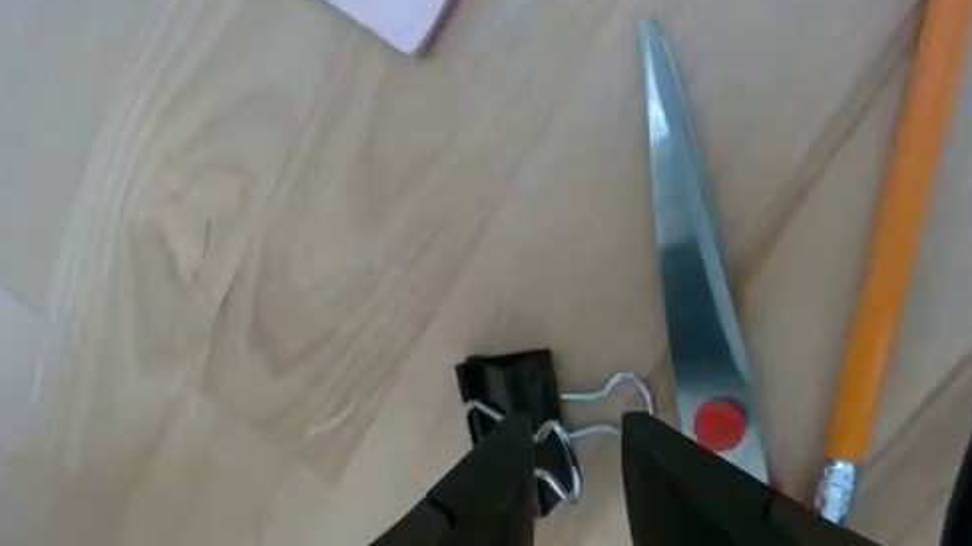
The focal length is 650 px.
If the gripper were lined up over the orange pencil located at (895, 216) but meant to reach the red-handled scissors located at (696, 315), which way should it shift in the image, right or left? left
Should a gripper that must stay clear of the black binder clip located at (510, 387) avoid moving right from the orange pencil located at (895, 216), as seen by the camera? no
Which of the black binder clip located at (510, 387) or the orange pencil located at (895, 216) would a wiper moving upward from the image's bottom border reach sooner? the black binder clip
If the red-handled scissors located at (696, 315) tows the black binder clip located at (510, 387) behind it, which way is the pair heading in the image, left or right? right
